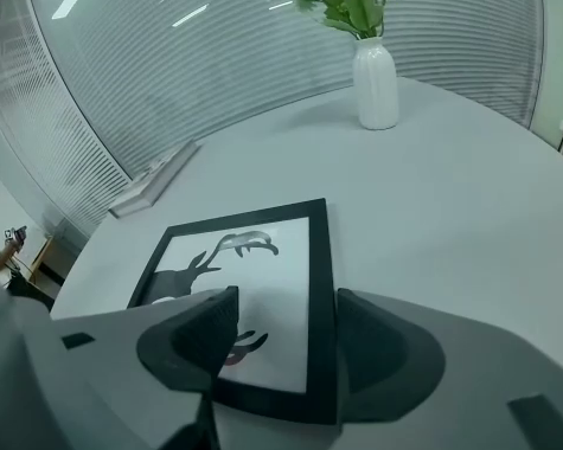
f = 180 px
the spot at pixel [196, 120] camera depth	52.6 centimetres.
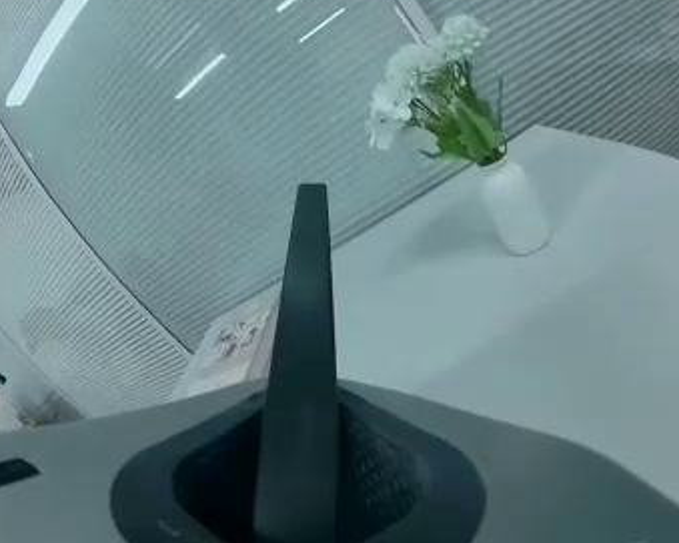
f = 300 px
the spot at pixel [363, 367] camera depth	38.4 centimetres.
